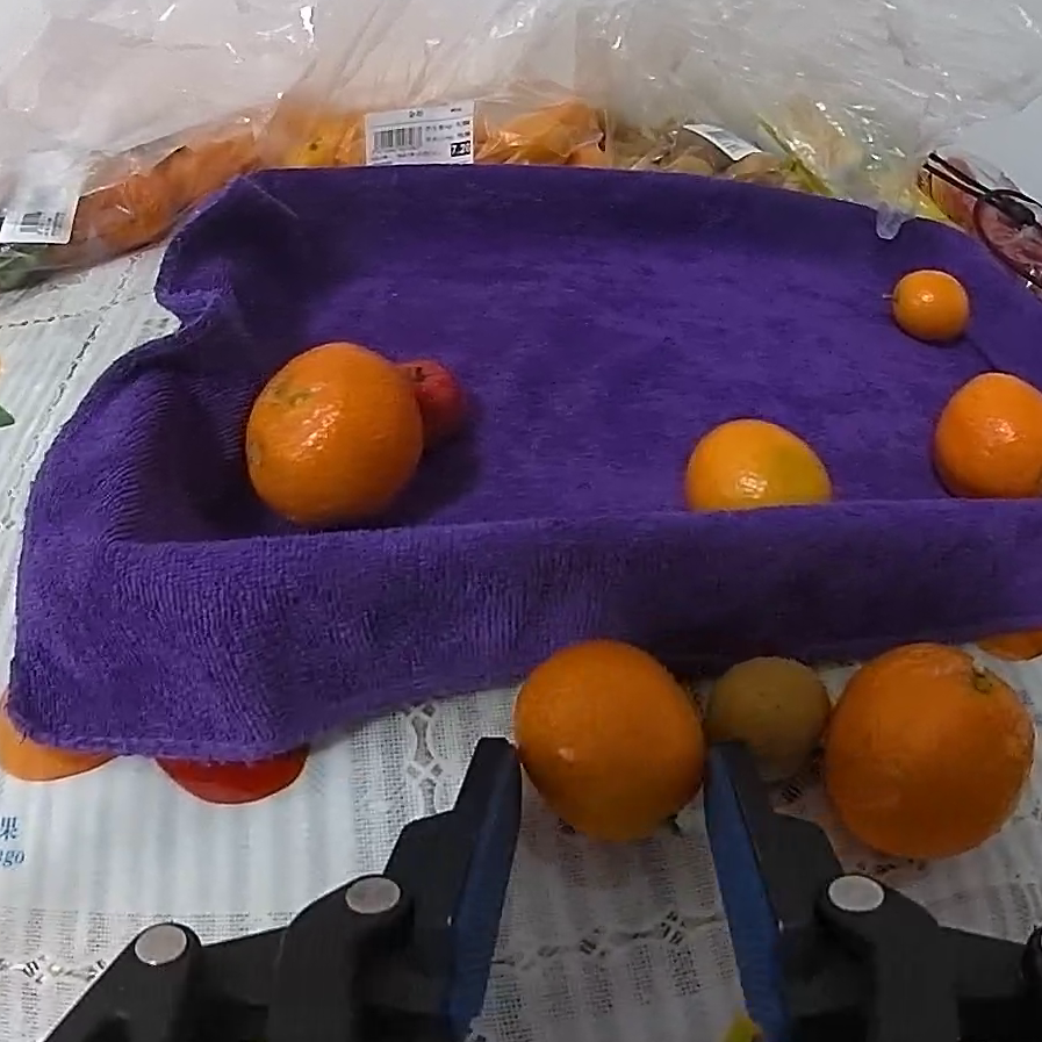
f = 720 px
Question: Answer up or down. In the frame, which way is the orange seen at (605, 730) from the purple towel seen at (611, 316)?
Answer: down

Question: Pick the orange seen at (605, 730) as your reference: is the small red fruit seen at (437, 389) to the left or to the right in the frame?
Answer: left

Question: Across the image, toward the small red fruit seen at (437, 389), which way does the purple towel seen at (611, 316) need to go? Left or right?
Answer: left

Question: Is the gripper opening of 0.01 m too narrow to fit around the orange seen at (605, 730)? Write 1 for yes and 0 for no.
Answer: 1

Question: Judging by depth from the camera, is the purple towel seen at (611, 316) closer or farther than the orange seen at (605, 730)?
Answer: farther

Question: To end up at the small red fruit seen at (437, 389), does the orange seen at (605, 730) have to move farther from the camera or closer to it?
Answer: farther

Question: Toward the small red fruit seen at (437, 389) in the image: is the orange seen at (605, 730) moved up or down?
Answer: up

